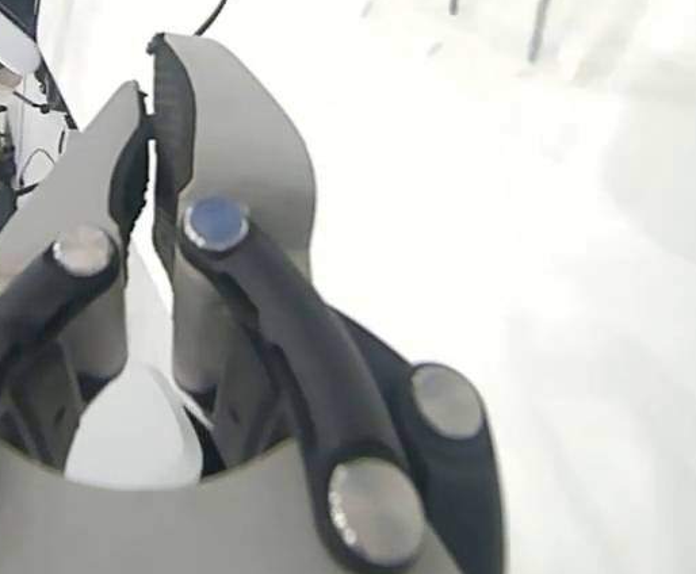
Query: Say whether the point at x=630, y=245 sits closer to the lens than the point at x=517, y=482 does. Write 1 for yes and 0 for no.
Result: 1
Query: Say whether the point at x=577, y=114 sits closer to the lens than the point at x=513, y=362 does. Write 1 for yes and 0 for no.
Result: 1
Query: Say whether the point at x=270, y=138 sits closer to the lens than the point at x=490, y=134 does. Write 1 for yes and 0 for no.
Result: 1
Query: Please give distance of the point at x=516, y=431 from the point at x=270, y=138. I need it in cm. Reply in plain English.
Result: Approximately 14.3 cm.
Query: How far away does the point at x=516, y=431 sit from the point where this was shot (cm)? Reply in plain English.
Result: The point at x=516, y=431 sits about 21.6 cm away.
